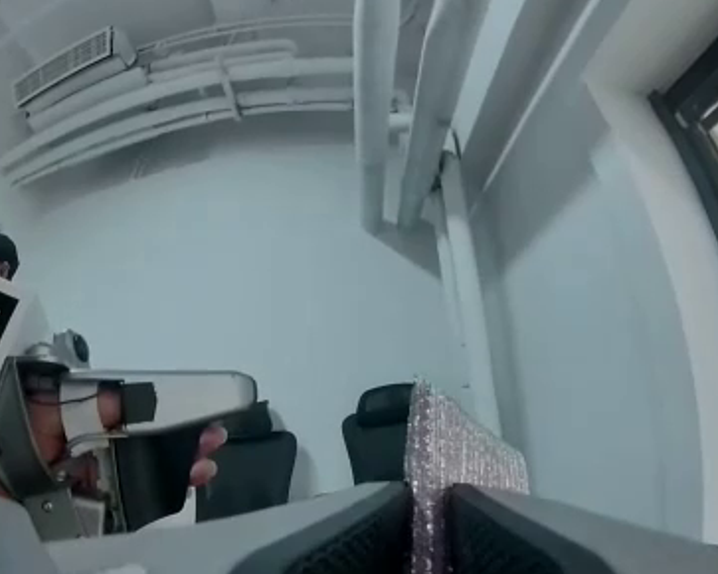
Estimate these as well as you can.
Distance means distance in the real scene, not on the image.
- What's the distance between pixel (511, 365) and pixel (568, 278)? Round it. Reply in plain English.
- Roughly 53 centimeters in a straight line.
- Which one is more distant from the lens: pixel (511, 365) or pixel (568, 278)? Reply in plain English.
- I'd go with pixel (511, 365).
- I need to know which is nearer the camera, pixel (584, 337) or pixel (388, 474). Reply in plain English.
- Pixel (584, 337), it seems.
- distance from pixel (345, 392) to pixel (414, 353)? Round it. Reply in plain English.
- Best guess: 40 centimeters.
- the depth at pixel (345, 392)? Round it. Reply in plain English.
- It's about 142 centimeters away.
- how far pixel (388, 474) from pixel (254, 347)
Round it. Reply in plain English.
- Close to 91 centimeters.
